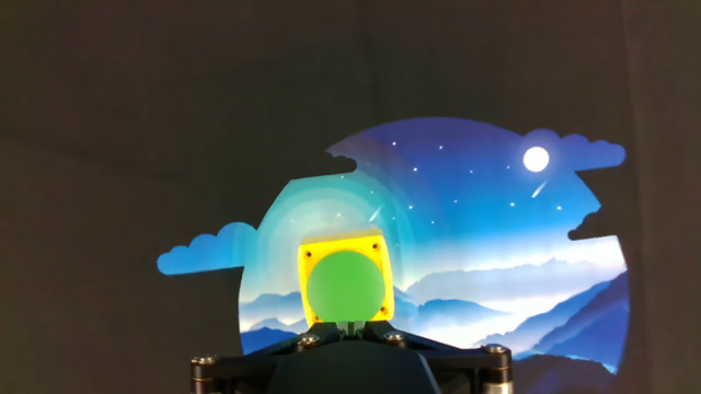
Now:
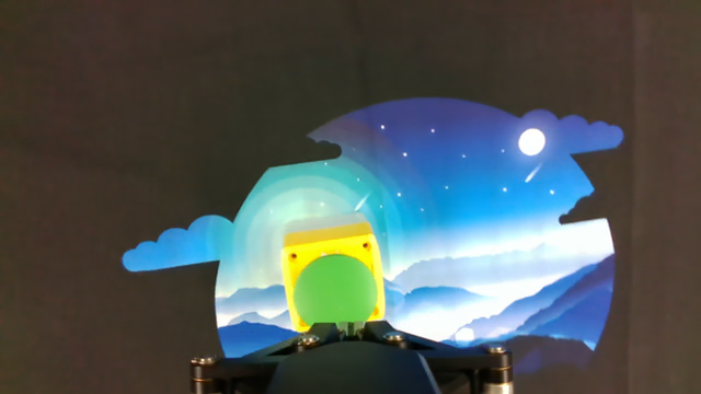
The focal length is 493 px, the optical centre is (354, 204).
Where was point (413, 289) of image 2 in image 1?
[426, 301]
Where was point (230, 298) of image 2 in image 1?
[252, 303]
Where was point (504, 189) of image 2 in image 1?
[511, 204]
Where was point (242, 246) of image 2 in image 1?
[265, 253]
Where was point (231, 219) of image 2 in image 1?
[256, 227]
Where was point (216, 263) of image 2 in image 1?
[240, 268]
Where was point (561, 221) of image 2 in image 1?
[570, 237]
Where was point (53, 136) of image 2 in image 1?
[106, 149]
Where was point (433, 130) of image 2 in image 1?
[441, 147]
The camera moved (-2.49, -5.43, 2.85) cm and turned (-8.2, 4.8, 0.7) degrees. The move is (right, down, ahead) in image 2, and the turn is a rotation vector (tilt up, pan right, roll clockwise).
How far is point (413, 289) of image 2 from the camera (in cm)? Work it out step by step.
In image 1: (426, 301)
Lens distortion: small
Corrected for the turn = (426, 301) rotated by (8.2, -4.8, -0.7) degrees = (384, 228)
Shift in y = 228 - 289 = -61 px
Pixels from centre = 228 - 204 = 24 px
Depth = (focal length × move down - pixels from centre × move ahead) / shift = (493 × (-5.43) - 24 × 2.85) / (-61) = (-2676.99 - 68.4) / (-61) = -2745.39 / (-61) = 45.0 cm
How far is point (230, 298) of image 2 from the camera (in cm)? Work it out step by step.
In image 1: (252, 303)
Lens distortion: small
Corrected for the turn = (252, 303) rotated by (8.2, -4.8, -0.7) degrees = (211, 234)
Shift in y = 234 - 298 = -64 px
Pixels from centre = 234 - 204 = 30 px
Depth = (focal length × move down - pixels from centre × move ahead) / shift = (493 × (-5.43) - 30 × 2.85) / (-64) = (-2676.99 - 85.5) / (-64) = -2762.49 / (-64) = 43.2 cm
